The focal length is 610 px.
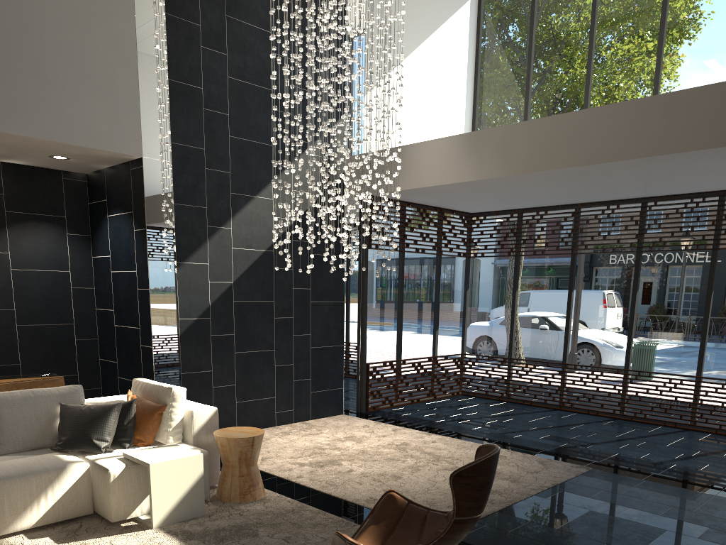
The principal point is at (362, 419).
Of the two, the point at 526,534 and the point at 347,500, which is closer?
the point at 526,534

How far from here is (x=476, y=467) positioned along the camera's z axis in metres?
2.63

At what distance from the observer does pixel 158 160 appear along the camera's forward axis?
5815mm

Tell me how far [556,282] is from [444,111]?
288 centimetres

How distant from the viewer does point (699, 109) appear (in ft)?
16.5

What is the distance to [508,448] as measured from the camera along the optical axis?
649cm

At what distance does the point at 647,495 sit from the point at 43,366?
610 centimetres

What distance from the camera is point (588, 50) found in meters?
7.80

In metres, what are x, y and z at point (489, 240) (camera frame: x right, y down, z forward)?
(1.90, -2.70, 9.20)

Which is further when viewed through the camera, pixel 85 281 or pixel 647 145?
pixel 85 281

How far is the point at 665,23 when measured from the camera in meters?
7.16

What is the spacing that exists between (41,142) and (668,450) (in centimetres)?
670

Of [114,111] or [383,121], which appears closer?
[114,111]

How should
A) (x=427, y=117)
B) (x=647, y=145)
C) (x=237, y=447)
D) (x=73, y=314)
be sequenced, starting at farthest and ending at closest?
(x=427, y=117)
(x=73, y=314)
(x=647, y=145)
(x=237, y=447)

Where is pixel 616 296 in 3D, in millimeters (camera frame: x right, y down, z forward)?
(3316, -1601, 7998)

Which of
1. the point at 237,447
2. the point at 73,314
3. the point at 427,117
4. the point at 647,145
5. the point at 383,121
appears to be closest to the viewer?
the point at 237,447

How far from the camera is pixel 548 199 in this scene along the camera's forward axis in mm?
7848

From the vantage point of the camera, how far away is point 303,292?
24.0 feet

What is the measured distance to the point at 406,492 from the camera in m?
4.99

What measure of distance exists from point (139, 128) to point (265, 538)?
4079mm

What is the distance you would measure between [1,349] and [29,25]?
9.76 feet

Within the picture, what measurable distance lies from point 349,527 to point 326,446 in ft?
7.51

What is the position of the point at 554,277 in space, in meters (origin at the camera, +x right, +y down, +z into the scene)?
(2.68, -1.98, 8.55)
